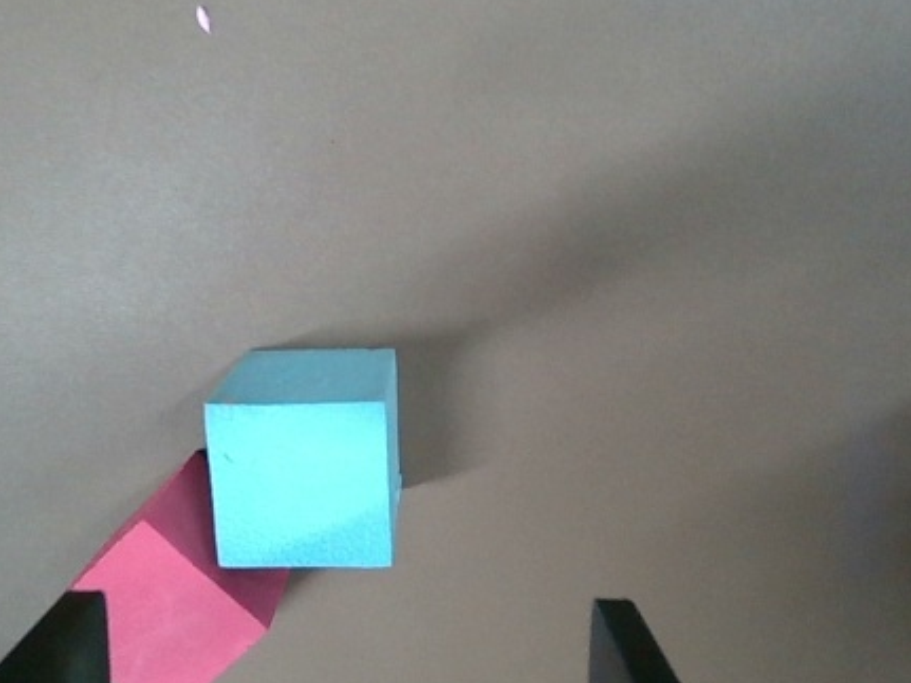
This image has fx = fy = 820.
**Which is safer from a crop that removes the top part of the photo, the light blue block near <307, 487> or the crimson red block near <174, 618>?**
The crimson red block

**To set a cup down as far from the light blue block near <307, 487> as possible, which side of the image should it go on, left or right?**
Right

